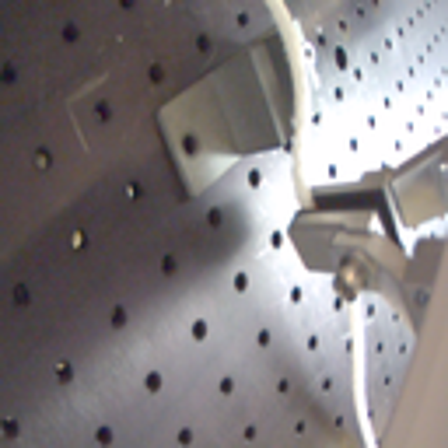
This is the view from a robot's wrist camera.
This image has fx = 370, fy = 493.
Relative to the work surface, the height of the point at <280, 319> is 0 mm.
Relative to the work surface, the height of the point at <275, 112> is 29 mm.
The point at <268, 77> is 29 mm above the work surface.
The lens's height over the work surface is 126 mm.
